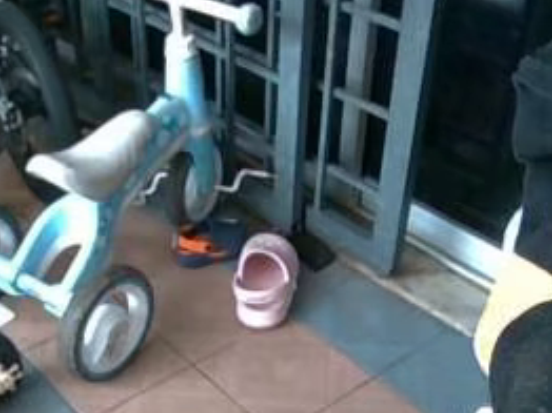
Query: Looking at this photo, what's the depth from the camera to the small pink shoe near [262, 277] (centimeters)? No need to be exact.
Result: 139 centimeters
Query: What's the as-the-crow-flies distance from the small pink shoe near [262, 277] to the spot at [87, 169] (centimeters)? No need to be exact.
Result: 34 centimeters
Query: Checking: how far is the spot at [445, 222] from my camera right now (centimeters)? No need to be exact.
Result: 145 centimeters
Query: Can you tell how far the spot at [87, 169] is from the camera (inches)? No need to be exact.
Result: 48 inches
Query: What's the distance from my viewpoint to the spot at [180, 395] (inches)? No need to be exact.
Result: 48 inches
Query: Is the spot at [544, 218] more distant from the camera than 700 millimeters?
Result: no
